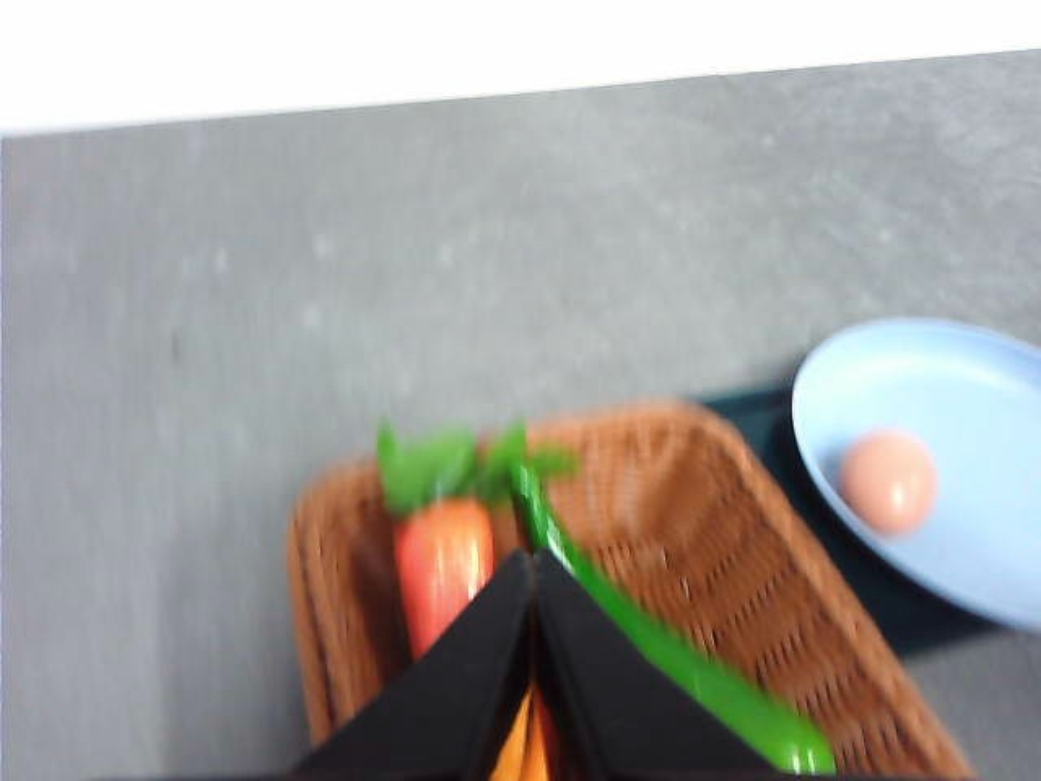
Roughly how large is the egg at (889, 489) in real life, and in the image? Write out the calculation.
True size ≈ 5.2 cm
Endpoints: (889, 430), (889, 534)
Apparent size = 534 − 430 = 104 px
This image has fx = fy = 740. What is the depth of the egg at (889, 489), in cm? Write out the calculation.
Depth = focal length × true size / apparent size = 740 × 5.2 / 104 = 37.0 cm
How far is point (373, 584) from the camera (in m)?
0.306
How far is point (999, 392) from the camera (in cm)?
44.8
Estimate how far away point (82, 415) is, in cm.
39.5
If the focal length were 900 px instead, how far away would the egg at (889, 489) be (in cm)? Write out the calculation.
Depth = focal length × true size / apparent size = 900 × 5.2 / 104 = 45.0 cm
